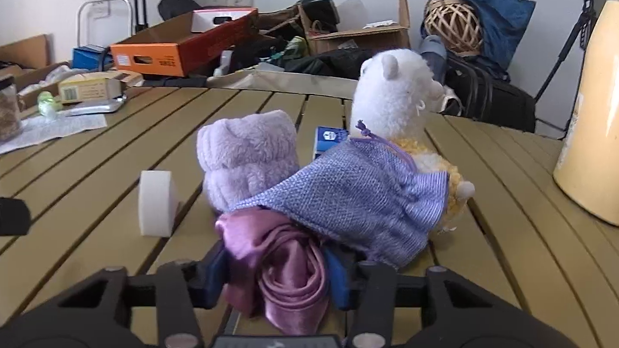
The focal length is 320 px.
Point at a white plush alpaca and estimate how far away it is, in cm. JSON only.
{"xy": [396, 95], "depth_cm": 19.7}
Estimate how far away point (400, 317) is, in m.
0.140
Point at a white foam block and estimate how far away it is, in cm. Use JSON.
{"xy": [156, 202], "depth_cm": 19.9}
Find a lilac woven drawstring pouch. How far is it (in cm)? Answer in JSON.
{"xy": [357, 199], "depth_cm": 15.9}
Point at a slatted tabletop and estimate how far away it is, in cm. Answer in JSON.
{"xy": [95, 189], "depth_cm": 25.1}
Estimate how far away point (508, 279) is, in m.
0.171
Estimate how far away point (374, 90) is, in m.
0.205
